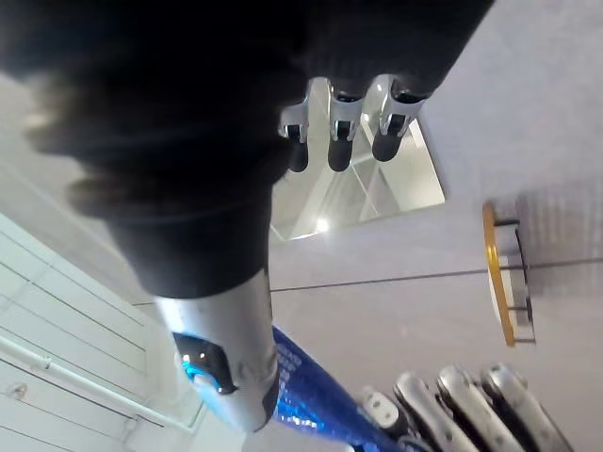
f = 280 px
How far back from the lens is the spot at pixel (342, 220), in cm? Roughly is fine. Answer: 59 centimetres
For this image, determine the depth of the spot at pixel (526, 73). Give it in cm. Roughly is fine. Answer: 34 centimetres
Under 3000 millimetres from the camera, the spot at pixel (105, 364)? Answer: yes
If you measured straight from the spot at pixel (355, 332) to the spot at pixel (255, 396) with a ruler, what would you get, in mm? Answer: 916 millimetres
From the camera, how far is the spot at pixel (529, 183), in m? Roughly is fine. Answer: 0.43 metres
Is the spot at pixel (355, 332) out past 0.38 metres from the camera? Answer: yes
